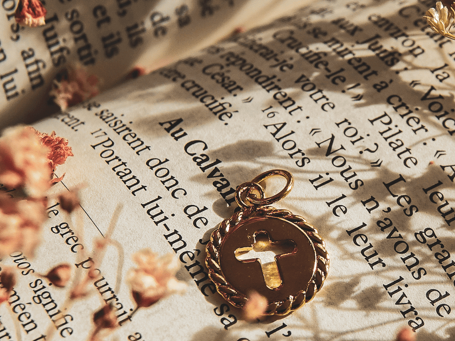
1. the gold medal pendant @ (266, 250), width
1.2 cm
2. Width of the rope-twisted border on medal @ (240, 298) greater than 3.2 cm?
nope
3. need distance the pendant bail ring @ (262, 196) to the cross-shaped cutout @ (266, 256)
0.7 cm
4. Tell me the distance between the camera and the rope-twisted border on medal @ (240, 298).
8.3 cm
